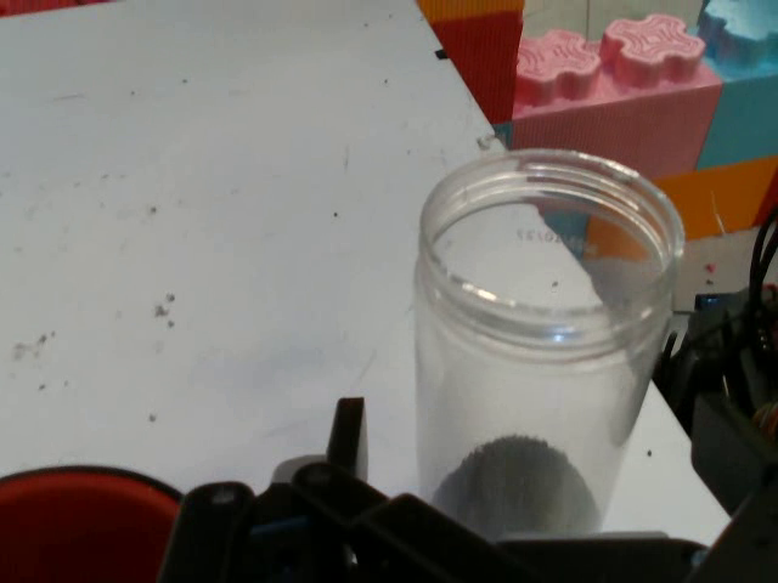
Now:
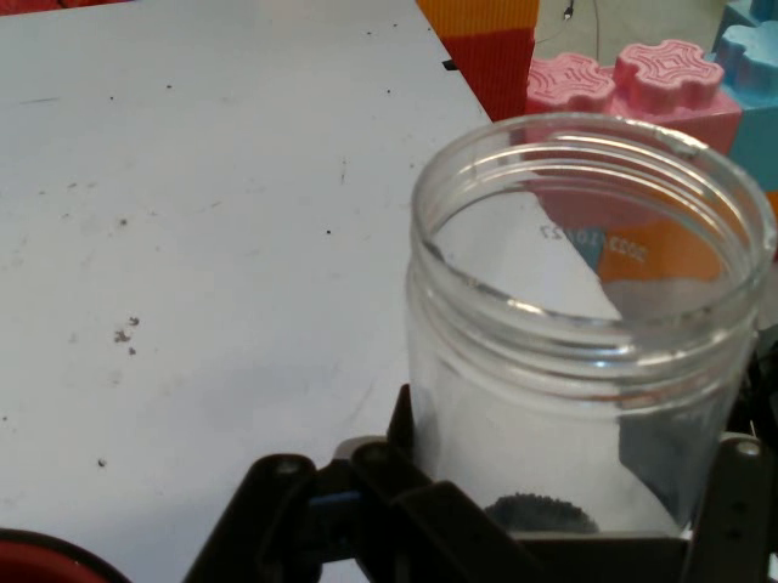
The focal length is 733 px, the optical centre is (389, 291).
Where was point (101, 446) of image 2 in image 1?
[151, 402]
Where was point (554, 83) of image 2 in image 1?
[543, 60]
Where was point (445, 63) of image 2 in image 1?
[437, 53]
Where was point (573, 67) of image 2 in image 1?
[561, 44]
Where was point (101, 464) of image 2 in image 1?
[152, 418]
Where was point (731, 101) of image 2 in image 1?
[712, 73]
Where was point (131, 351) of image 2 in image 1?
[170, 324]
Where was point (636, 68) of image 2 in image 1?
[621, 44]
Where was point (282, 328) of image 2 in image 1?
[299, 301]
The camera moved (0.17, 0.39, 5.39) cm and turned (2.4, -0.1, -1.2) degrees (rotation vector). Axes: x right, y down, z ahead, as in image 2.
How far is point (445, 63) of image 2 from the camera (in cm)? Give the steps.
Same point in image 1: (437, 53)
Lens distortion: small
Without the rotation = (437, 53) rotated by (-2.4, 0.1, 1.2) degrees = (442, 88)
Shift in y = 88 - 63 = 25 px
Pixels from centre = 88 - 291 = -203 px
Depth = (focal length * move down - pixels from centre * move ahead) / shift = (733 * 0.39 - (-203) * 5.39) / 25 = (285.87 - (-1094.17)) / 25 = 1380.04 / 25 = 55.2 cm
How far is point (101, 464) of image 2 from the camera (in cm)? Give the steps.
Same point in image 1: (152, 418)
Lens distortion: small
Without the rotation = (152, 418) rotated by (-2.4, 0.1, 1.2) degrees = (149, 445)
Shift in x = 149 - 101 = 48 px
Pixels from centre = 149 - 389 = -240 px
Depth = (focal length * move right - pixels from centre * move ahead) / shift = (733 * 0.17 - (-240) * 5.39) / 48 = (124.61 - (-1293.6)) / 48 = 1418.21 / 48 = 29.5 cm
